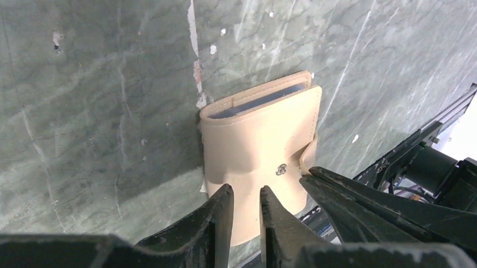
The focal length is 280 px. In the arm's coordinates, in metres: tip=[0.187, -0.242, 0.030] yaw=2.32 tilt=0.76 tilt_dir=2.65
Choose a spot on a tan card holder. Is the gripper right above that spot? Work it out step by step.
Tan card holder: at (258, 123)
Going straight down, the gripper lands at: (231, 176)
Gap right in the image ≈ 0.016 m
Gap up in the image ≈ 0.030 m
Image right, in the arm's axes = (cos(yaw), sin(yaw)) = (cos(2.32), sin(2.32)) = (-0.681, 0.732)
Image up, in the arm's axes = (-sin(yaw), cos(yaw)) = (-0.732, -0.681)
Move = gap right · image right + gap up · image up = 0.016 · (-0.681, 0.732) + 0.030 · (-0.732, -0.681) = (-0.033, -0.009) m
New position = tip + move = (0.187, -0.242) + (-0.033, -0.009) = (0.154, -0.251) m
Length of the move = √((-0.033)² + (-0.009)²) = 0.034 m
Lined up (within 0.02 m)? 0.034 ≥ 0.02, so no
